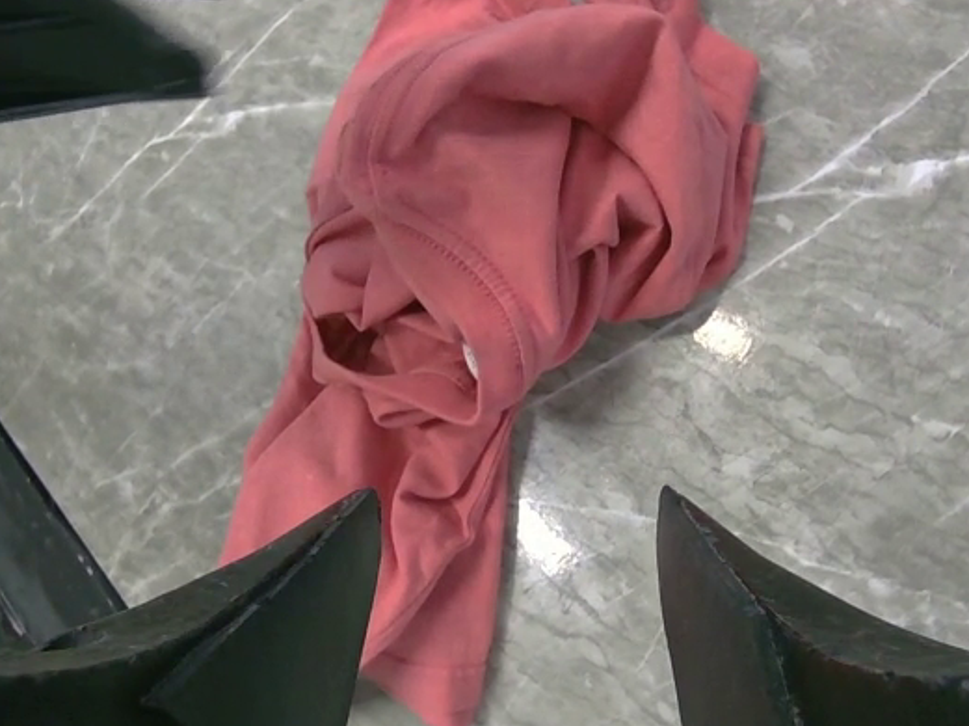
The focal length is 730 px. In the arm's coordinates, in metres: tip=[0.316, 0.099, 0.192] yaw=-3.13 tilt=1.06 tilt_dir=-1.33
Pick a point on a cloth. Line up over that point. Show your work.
Cloth: at (536, 170)
Going straight down, the gripper lands at: (687, 515)
Error right in the picture ≈ -0.037 m
Error up in the picture ≈ 0.125 m
Picture right, in the arm's axes = (cos(yaw), sin(yaw)) = (cos(-3.13), sin(-3.13)) = (-1.000, -0.012)
Picture up, in the arm's axes = (-sin(yaw), cos(yaw)) = (0.012, -1.000)
Move = error right * picture right + error up * picture up = -0.037 * (-1.000, -0.012) + 0.125 * (0.012, -1.000) = (0.038, -0.125) m
Goal = tip + move = (0.316, 0.099) + (0.038, -0.125) = (0.354, -0.026) m
Length of the move = sqrt(0.038^2 + (-0.125)^2) = 0.131 m
Lined up to begin with (within 0.02 m)? 0.131 >= 0.02, so no
